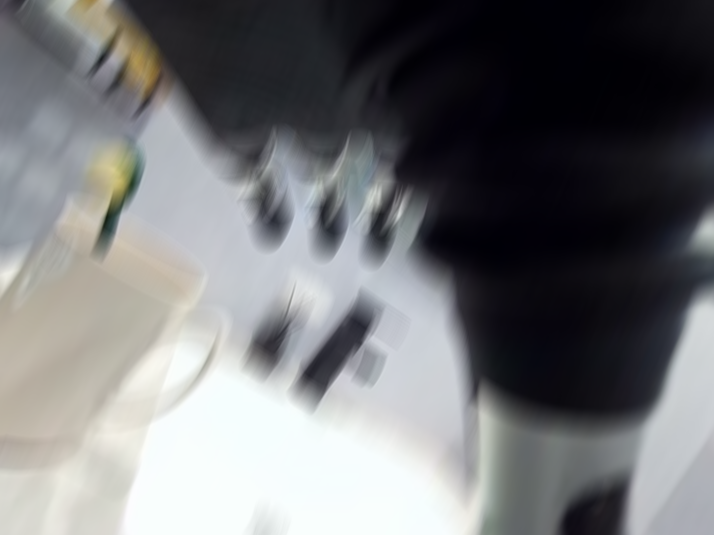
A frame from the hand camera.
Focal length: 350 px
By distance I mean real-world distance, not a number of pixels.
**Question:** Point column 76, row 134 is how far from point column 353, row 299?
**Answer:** ~45.9 cm.

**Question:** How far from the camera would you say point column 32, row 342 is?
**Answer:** ~17.3 cm.

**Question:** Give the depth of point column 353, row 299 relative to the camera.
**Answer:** ~64.5 cm.

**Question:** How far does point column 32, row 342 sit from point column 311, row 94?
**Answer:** ~19.5 cm.

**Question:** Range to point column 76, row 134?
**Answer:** ~45.5 cm.

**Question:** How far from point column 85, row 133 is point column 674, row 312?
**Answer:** ~59.3 cm.

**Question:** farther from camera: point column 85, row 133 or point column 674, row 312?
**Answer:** Point column 85, row 133.

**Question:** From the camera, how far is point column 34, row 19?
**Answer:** ~37.5 cm.

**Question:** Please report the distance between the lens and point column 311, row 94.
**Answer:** ~6.9 cm.

